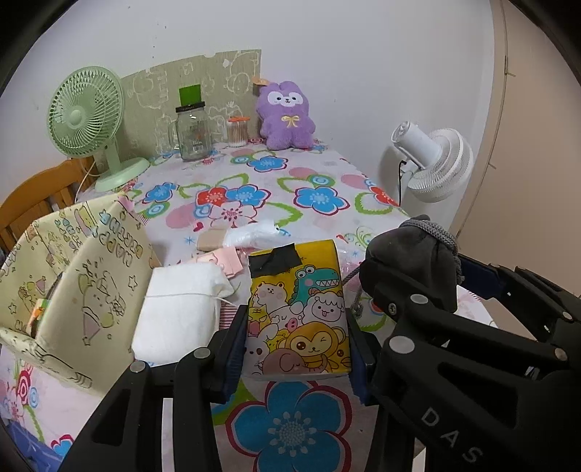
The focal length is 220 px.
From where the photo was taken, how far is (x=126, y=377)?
0.176 feet

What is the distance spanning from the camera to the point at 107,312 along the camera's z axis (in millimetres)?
114

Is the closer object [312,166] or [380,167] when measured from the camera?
[312,166]

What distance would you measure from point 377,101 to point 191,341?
2.673 feet

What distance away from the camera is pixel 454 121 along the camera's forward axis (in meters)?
0.667

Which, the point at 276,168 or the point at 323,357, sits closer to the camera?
the point at 323,357

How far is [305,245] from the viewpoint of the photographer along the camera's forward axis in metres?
0.126

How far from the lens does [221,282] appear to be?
0.568ft

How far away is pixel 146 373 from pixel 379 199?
35.6 cm

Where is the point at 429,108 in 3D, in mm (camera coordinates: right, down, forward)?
(537, -573, 619)

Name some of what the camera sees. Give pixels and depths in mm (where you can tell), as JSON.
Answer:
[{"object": "green fan", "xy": [87, 120]}, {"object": "white plastic packet", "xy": [254, 234], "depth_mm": 233}, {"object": "purple plush", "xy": [285, 116], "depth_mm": 465}, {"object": "yellow cartoon-animal tissue pack", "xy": [300, 312], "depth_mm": 101}, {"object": "yellow-green fabric storage box", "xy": [73, 291]}, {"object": "cotton swab tub", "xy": [238, 133], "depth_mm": 508}]

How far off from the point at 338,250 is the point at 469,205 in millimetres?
1138

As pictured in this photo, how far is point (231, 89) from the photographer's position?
0.481 metres

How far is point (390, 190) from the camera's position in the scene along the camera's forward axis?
2.823 feet

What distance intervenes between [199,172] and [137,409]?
44.7cm

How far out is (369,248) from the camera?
11.1 centimetres

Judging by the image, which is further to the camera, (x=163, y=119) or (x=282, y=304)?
(x=163, y=119)

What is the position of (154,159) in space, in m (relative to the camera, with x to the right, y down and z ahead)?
(-0.403, -0.273, 0.515)
